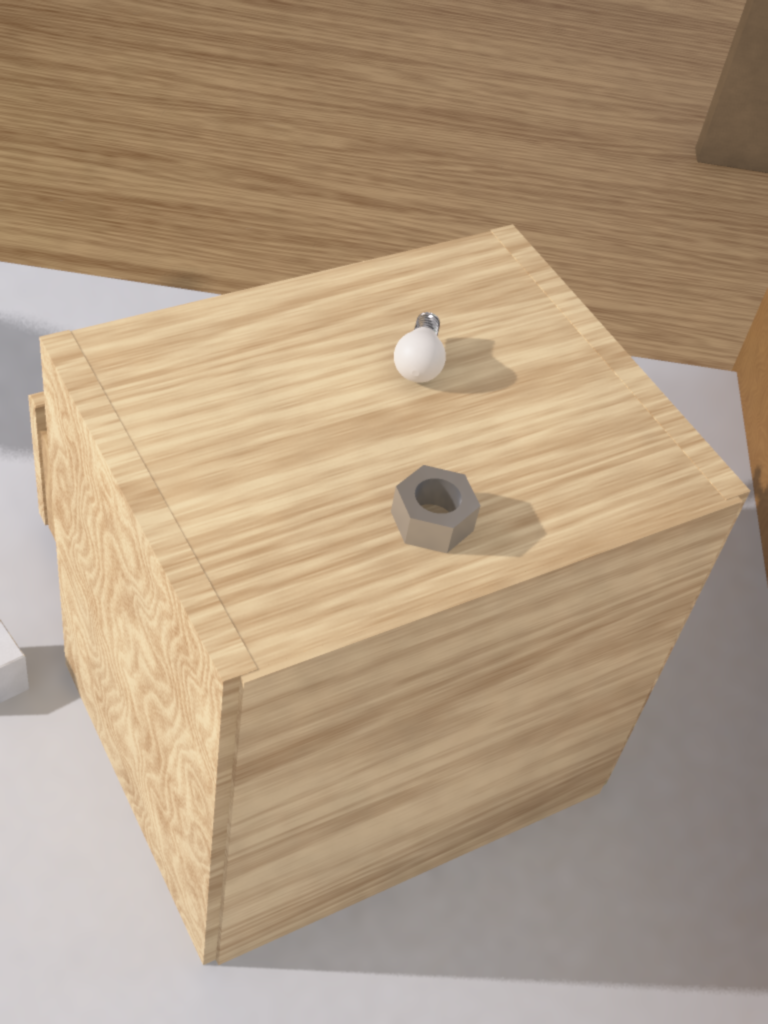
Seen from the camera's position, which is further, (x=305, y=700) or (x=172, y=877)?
(x=172, y=877)

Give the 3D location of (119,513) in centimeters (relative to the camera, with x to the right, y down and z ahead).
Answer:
(-11.6, 0.1, 59.5)

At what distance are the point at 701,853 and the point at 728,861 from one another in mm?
16

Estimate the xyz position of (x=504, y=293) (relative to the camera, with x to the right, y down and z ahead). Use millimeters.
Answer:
(62, -113, 702)

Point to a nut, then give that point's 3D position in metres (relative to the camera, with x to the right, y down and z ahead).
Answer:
(442, 495), at (0.025, -0.007, 0.593)

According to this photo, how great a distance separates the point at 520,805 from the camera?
771 mm

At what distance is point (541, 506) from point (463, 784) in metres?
0.18

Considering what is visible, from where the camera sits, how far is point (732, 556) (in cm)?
96.5

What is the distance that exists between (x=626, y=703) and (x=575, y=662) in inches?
3.45

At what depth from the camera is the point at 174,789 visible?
658 mm

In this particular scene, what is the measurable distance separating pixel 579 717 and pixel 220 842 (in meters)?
0.21

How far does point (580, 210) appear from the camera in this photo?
254.0cm

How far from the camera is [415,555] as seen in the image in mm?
578

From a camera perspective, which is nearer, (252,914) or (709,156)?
(252,914)

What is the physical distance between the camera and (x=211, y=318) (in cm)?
66.0

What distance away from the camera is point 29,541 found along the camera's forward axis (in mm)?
893

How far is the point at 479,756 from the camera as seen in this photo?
690 millimetres

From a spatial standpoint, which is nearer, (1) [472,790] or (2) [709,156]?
(1) [472,790]
